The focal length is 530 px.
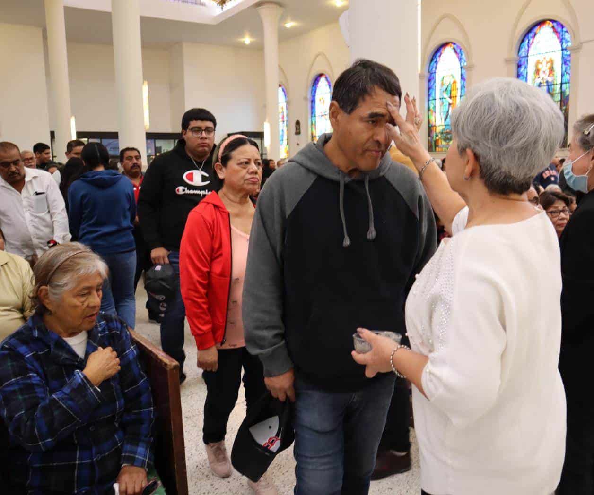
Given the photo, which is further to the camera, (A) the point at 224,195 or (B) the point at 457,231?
(A) the point at 224,195

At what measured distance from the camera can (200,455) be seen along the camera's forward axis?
2.85 meters

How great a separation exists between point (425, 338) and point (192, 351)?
347 centimetres

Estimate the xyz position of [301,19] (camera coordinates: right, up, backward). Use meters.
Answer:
(0.13, 7.12, -16.45)

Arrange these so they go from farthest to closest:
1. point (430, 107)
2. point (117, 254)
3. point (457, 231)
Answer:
point (430, 107) → point (117, 254) → point (457, 231)

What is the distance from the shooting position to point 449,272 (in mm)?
1123

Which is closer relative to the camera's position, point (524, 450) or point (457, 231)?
point (524, 450)

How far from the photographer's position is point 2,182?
3.74 metres

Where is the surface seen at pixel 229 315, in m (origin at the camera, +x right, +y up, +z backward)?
(-0.31, -0.31, -2.45)

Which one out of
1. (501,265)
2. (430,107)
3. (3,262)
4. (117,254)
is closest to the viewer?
(501,265)

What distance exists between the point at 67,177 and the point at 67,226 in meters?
1.39

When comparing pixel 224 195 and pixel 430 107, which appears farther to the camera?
pixel 430 107

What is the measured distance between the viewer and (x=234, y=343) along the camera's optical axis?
8.04 feet

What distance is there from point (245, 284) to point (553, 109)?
1.01 metres

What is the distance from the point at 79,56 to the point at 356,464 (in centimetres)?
1938

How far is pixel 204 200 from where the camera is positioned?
2.50 m

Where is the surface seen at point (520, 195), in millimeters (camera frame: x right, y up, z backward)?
(492, 114, -1165)

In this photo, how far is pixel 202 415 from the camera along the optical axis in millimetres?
3295

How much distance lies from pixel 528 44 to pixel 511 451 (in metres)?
13.4

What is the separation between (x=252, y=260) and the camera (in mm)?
1691

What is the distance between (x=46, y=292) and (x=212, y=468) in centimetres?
134

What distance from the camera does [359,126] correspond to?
5.06ft

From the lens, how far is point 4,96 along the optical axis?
1498 cm
